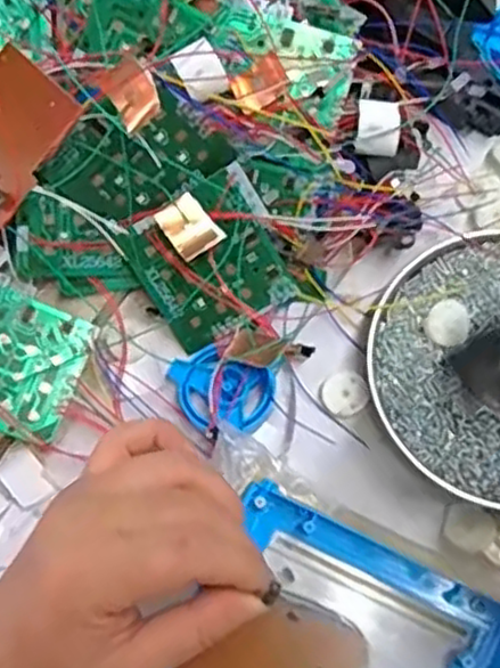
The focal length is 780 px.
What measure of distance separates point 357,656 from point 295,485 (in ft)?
0.253

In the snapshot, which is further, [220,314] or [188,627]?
[220,314]

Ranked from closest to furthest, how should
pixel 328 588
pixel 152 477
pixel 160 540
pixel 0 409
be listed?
pixel 160 540 → pixel 152 477 → pixel 328 588 → pixel 0 409

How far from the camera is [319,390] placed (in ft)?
1.328

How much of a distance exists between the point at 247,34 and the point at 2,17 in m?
0.124

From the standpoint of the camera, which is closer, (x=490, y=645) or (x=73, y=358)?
(x=490, y=645)

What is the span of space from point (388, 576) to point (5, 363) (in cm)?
21.2

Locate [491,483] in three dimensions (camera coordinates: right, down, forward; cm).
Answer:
(11.4, 7.0, 37.2)

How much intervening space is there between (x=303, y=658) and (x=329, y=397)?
0.421 ft

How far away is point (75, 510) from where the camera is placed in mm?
301

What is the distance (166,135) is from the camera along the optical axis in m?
0.374

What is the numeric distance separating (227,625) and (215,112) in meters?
0.231

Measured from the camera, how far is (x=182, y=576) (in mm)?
275

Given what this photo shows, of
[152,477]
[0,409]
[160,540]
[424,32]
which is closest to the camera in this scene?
[160,540]

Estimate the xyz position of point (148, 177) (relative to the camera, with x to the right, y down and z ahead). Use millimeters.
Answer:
(-50, -77, 382)

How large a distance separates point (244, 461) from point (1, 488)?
128mm

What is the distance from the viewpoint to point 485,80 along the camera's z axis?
16.76 inches

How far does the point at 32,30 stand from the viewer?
1.292ft

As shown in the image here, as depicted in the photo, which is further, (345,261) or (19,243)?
(345,261)

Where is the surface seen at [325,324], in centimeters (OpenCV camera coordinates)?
(3.9, -0.5, 41.3)

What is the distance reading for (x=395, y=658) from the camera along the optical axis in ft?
1.113

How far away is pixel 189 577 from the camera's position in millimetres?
275

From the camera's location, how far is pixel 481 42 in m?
0.436
